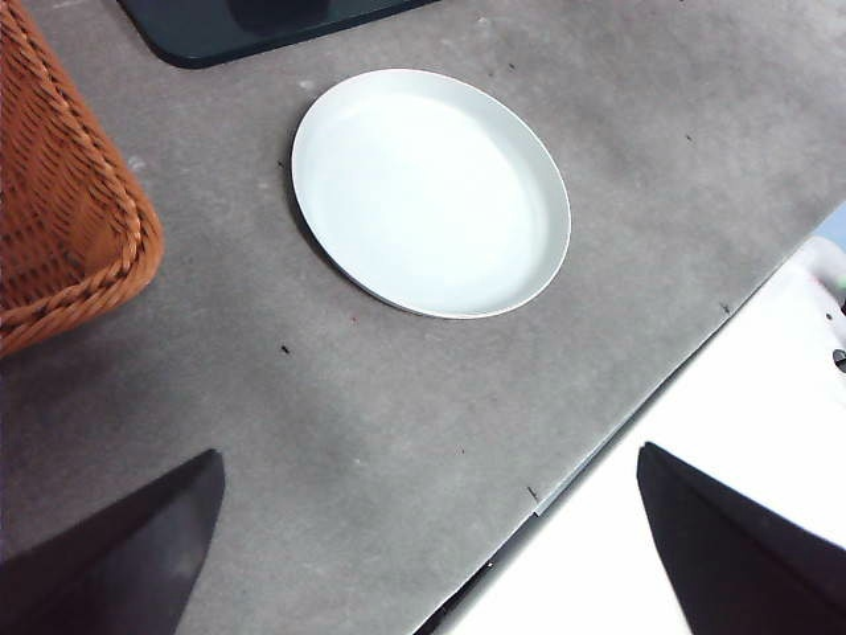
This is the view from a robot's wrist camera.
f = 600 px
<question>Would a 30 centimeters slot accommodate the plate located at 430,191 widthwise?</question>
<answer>yes</answer>
